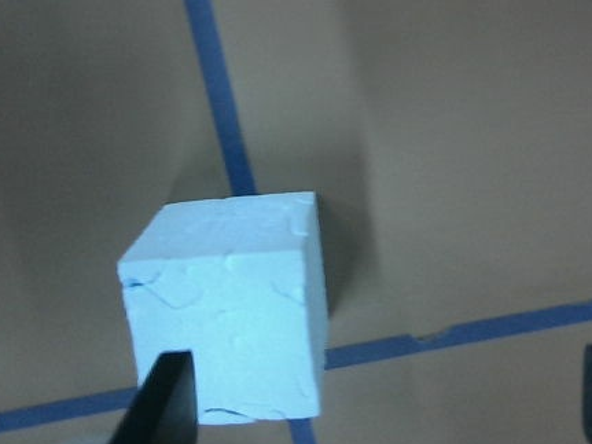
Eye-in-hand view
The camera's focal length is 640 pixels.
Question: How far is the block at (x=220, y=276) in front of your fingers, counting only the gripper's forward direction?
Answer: 1.6 inches

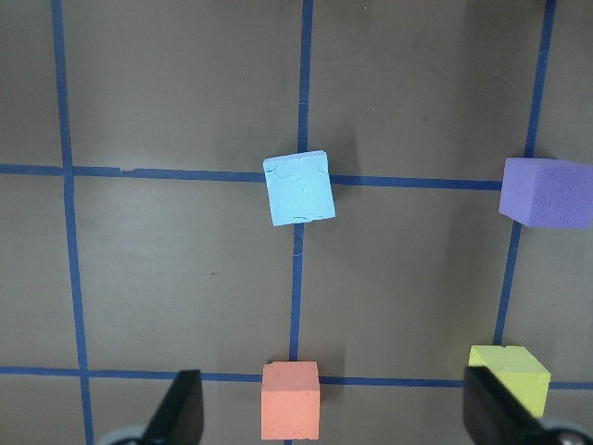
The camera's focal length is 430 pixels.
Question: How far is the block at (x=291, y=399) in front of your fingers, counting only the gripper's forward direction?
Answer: 10.8 inches

